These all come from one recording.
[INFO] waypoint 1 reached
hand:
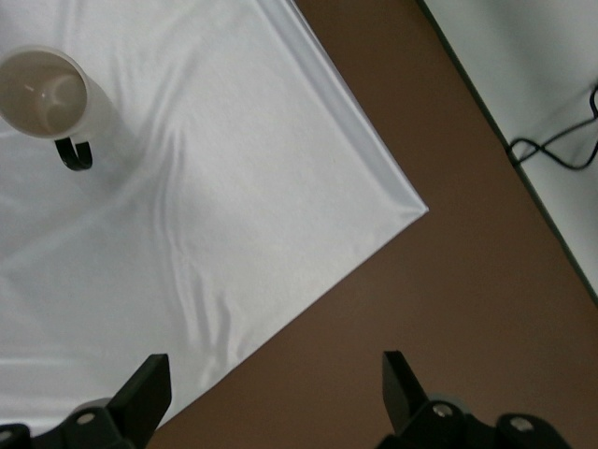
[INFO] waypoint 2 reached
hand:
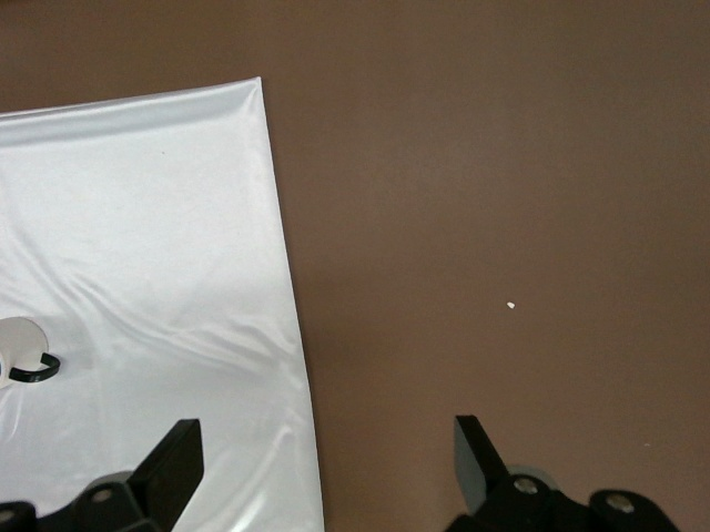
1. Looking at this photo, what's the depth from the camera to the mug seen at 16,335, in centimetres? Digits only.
58.3
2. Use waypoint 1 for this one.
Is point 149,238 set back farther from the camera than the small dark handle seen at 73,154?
yep
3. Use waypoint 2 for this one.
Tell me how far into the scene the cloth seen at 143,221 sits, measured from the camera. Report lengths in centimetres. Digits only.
59.4
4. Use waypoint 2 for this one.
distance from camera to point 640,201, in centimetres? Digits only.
57.9
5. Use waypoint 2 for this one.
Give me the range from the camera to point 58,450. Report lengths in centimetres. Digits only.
63.1
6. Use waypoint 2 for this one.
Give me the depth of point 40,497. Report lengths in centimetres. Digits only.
64.0
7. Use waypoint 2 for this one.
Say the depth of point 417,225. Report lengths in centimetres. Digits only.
58.9
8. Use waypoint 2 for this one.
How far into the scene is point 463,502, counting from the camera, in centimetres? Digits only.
63.1
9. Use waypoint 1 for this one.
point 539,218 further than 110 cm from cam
nope
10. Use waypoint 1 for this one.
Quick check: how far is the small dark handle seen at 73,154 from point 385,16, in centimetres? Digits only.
46.0
